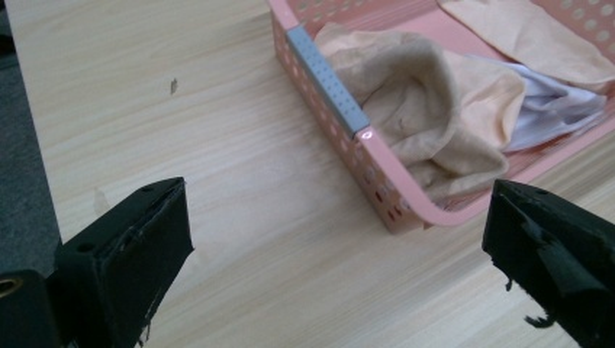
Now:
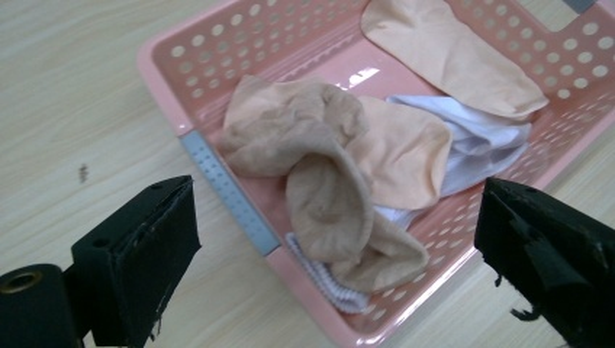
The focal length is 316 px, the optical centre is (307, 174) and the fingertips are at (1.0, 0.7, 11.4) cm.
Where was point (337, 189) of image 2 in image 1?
[418, 104]
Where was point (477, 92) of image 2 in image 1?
[551, 62]
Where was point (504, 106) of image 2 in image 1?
[578, 75]
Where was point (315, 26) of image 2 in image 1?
out of view
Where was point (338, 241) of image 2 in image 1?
[420, 140]
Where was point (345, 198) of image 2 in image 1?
[425, 113]
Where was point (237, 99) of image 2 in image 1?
[320, 40]
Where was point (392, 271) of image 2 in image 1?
[468, 179]
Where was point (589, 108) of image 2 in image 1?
out of view
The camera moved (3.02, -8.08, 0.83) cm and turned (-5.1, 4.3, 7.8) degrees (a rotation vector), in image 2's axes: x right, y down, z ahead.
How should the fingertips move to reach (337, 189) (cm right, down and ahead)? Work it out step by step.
In image 1: (418, 104)
Lens distortion: small
Without the rotation = (418, 104) rotated by (5.1, -4.3, -7.8) degrees = (382, 63)
Disparity in y = 63 − 189 = -126 px
Pixels from centre = 63 − 174 = -111 px
Depth = (focal length × move down − pixels from centre × move ahead) ÷ disparity = (316 × (-8.08) − (-111) × 0.83) ÷ (-126) = (-2553.28 − (-92.13)) ÷ (-126) = -2461.15 ÷ (-126) = 19.5 cm
Right of the camera = (x − centre x) × depth ÷ focal length = (337 − 307) × 19.5 ÷ 316 = 1.9 cm
Down from the camera = (y − centre y) × depth ÷ focal length = (189 − 174) × 19.5 ÷ 316 = 0.9 cm
From the fingertips = (right, down, depth) − fingertips = (1.9, 0.9, 19.5) − (1.0, 0.7, 11.4) = (0.9, 0.2, 8.1) cm
Between the fingers? no
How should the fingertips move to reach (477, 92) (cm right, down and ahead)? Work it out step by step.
In image 1: (551, 62)
Lens distortion: small
Without the rotation = (551, 62) rotated by (5.1, -4.3, -7.8) degrees = (505, 5)
Disparity in y = 5 − 92 = -87 px
Pixels from centre = 5 − 174 = -169 px
Depth = (focal length × move down − pixels from centre × move ahead) ÷ disparity = (316 × (-8.08) − (-169) × 0.83) ÷ (-87) = (-2553.28 − (-140.27)) ÷ (-87) = -2413.01 ÷ (-87) = 27.7 cm
Right of the camera ≈ 15.1 cm
Down from the camera ≈ -7.3 cm
From the fingertips = (right, down, depth) − fingertips = (15.1, -7.3, 27.7) − (1.0, 0.7, 11.4) = (14.1, -8.0, 16.3) cm
Between the fingers? no
